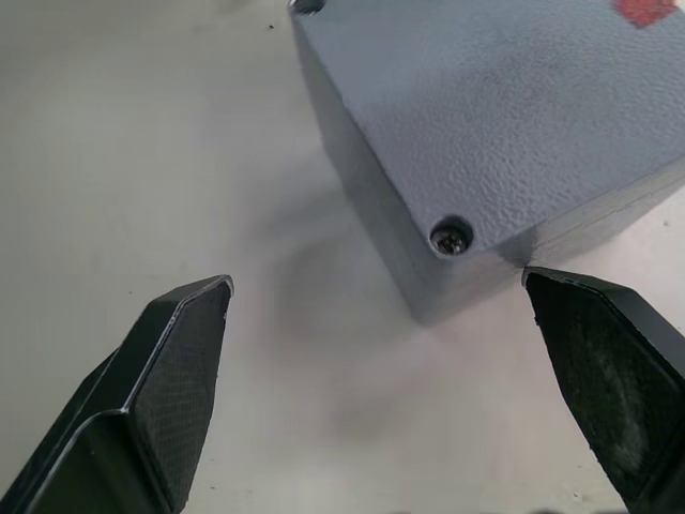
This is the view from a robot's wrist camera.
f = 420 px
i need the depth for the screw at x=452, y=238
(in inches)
Roughly 3.2 in.
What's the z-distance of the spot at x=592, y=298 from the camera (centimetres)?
7.5 cm from the camera.
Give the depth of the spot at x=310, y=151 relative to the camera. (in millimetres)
About 165 mm from the camera.
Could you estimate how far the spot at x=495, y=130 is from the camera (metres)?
Its depth is about 0.086 m.
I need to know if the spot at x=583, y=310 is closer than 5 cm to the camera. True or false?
False
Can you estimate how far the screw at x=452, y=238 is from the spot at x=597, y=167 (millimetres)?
The distance is about 31 mm.
